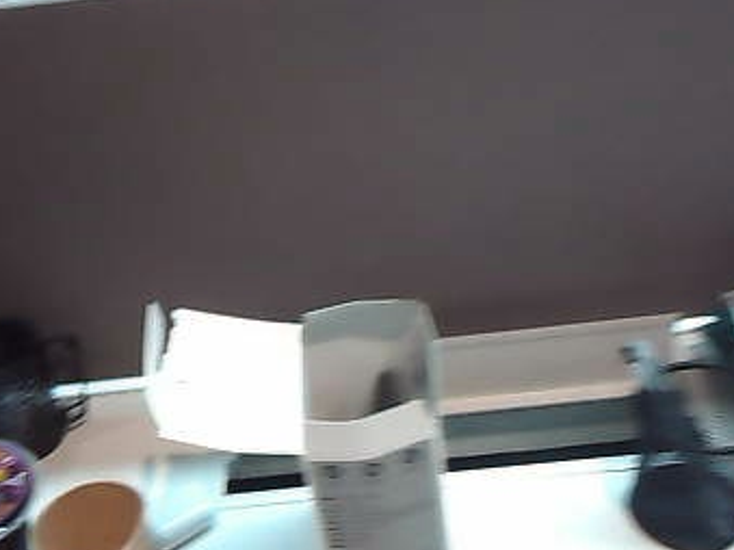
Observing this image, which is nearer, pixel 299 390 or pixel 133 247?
pixel 299 390

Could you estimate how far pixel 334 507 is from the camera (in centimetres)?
56.1

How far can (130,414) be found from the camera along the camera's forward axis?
829mm

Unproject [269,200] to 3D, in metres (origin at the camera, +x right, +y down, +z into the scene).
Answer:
(-0.073, -0.056, 0.740)

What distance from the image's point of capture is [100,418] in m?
0.83

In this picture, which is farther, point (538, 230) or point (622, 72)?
point (538, 230)

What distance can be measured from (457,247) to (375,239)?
6.5 cm

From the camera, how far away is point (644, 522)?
26.79 inches

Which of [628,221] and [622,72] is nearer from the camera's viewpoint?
[622,72]

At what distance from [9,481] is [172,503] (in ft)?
0.45

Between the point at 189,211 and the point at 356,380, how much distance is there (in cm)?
19.9

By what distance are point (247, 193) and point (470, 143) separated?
0.549ft

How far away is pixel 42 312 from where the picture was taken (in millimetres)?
789

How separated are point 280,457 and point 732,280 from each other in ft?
1.28

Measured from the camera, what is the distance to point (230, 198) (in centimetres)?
73.8

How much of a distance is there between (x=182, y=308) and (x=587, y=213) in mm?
327

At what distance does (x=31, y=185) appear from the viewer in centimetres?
72.3

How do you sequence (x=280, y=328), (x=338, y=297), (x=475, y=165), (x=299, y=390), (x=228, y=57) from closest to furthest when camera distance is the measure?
1. (x=299, y=390)
2. (x=280, y=328)
3. (x=228, y=57)
4. (x=475, y=165)
5. (x=338, y=297)

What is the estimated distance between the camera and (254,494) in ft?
2.43

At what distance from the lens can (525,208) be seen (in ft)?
2.48

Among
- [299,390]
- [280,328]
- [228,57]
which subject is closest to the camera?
[299,390]

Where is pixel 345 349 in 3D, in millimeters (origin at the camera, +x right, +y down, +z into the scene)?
(-14, 48, 628)

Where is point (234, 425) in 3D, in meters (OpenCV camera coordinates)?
(-0.075, 0.085, 0.548)
